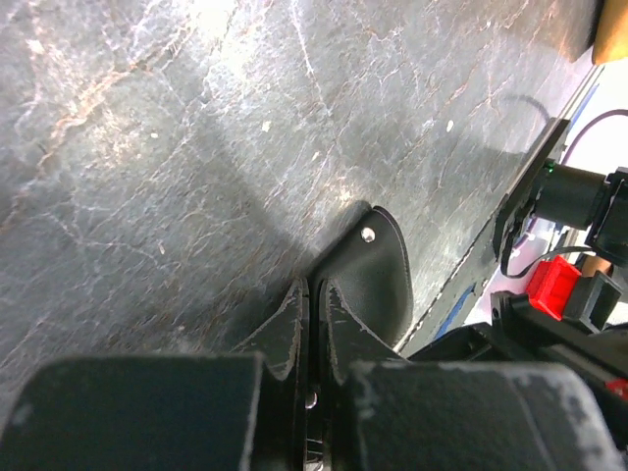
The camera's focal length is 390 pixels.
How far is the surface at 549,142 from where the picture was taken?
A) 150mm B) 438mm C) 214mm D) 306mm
B) 438mm
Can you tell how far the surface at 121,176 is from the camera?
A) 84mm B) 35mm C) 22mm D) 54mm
A) 84mm
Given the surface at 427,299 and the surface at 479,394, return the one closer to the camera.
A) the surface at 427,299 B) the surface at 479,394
B) the surface at 479,394
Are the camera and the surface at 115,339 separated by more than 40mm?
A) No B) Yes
B) Yes
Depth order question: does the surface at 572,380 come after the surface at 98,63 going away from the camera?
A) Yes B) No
B) No
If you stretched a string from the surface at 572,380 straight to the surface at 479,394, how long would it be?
9mm
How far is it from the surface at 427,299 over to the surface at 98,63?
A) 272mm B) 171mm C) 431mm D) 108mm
A) 272mm
